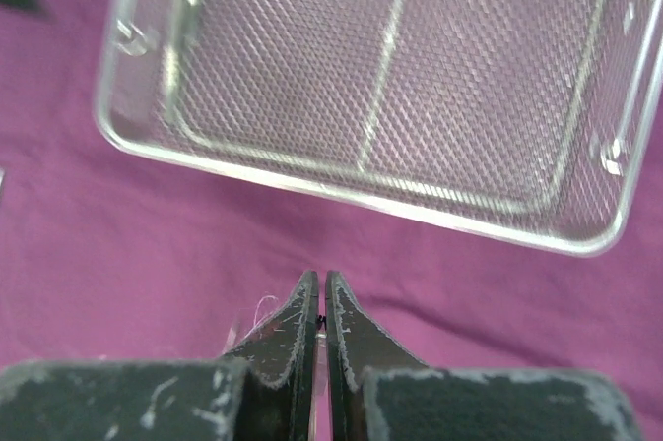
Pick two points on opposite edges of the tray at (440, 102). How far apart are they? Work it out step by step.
Actual span ≈ 35.4 cm
Edge pixels: (97, 117), (652, 117)
Apparent span = 652 − 97 = 555 px
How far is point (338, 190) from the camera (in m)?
0.28
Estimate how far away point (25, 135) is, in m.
0.35
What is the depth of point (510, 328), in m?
0.34
